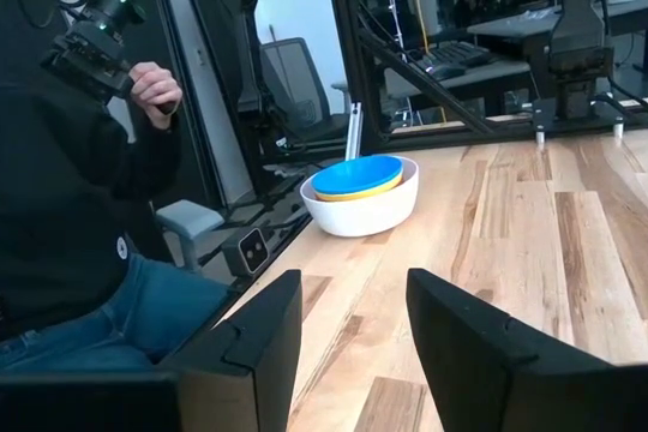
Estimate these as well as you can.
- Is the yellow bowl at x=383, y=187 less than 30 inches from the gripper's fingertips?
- yes
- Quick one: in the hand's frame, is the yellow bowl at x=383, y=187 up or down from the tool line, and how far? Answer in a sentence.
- The up/down offset of the yellow bowl at x=383, y=187 from the tool axis, in gripper coordinates, is 3.0 inches down.
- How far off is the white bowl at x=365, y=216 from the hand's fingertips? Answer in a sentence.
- Right now, the white bowl at x=365, y=216 is 14.8 inches from the gripper tips.
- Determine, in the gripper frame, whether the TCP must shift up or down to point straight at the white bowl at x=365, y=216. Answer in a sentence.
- To aim directly at the white bowl at x=365, y=216, the end effector must shift, in its own frame, down.
